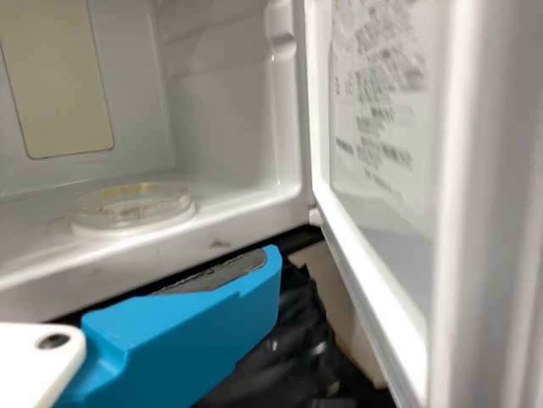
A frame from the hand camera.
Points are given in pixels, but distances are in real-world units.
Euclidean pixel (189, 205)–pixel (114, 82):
251 millimetres
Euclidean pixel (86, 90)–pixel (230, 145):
190 millimetres
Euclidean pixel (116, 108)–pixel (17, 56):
114 millimetres
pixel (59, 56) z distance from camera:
437 millimetres
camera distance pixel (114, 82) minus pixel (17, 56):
65 millimetres
